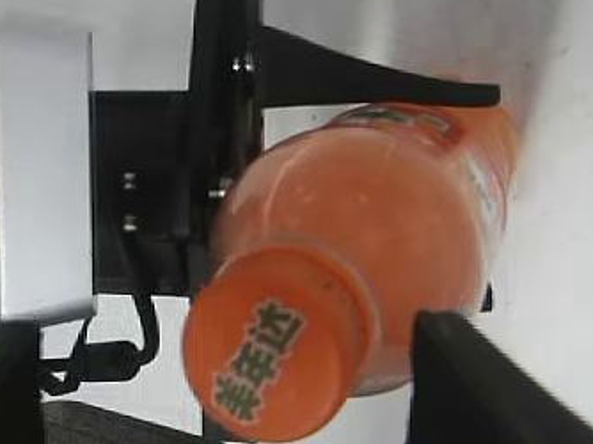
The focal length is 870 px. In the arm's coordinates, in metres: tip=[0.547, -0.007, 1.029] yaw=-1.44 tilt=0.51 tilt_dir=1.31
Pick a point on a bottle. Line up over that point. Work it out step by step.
Bottle: at (361, 226)
Spot straight below the gripper: (278, 335)
Error right in the picture ≈ 0.001 m
Error up in the picture ≈ 0.009 m
Picture right, in the arm's axes = (cos(yaw), sin(yaw)) = (cos(-1.44), sin(-1.44)) = (0.130, -0.991)
Picture up, in the arm's axes = (-sin(yaw), cos(yaw)) = (0.991, 0.130)
Move = error right × picture right + error up × picture up = 0.001 × (0.130, -0.991) + 0.009 × (0.991, 0.130) = (0.009, 0.000) m
Goal = tip + move = (0.547, -0.007) + (0.009, 0.000) = (0.556, -0.007) m
Distance to move = √(0.009² + 0.000²) = 0.009 m
Lined up already (within 0.02 m)? 0.009 < 0.02, so yes
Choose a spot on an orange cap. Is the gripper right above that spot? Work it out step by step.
Orange cap: at (281, 327)
Spot straight below the gripper: (278, 335)
Error right in the picture ≈ 0.000 m
Error up in the picture ≈ 0.001 m
Picture right, in the arm's axes = (cos(yaw), sin(yaw)) = (cos(-1.44), sin(-1.44)) = (0.130, -0.991)
Picture up, in the arm's axes = (-sin(yaw), cos(yaw)) = (0.991, 0.130)
Move = error right × picture right + error up × picture up = 0.000 × (0.130, -0.991) + 0.001 × (0.991, 0.130) = (0.001, 0.000) m
Goal = tip + move = (0.547, -0.007) + (0.001, 0.000) = (0.548, -0.007) m
Distance to move = √(0.001² + 0.000²) = 0.001 m
Lined up (within 0.02 m)? 0.001 < 0.02, so yes
